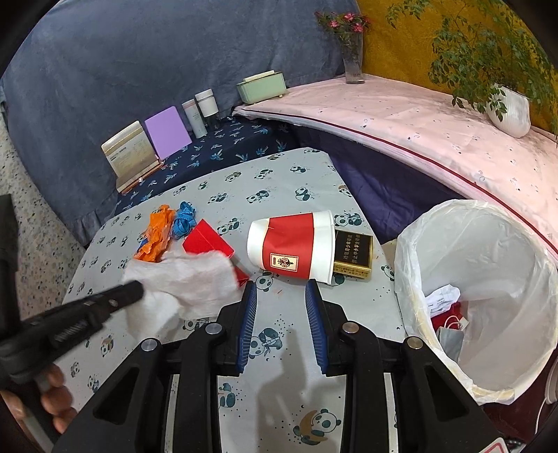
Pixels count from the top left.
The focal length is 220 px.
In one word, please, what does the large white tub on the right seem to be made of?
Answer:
Plastic
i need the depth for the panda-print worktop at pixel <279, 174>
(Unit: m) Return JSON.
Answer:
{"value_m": 0.380}
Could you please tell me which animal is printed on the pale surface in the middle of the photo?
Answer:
Black-and-white pandas
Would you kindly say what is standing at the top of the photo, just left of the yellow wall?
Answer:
It is a vase holding pinkish-red flowers.
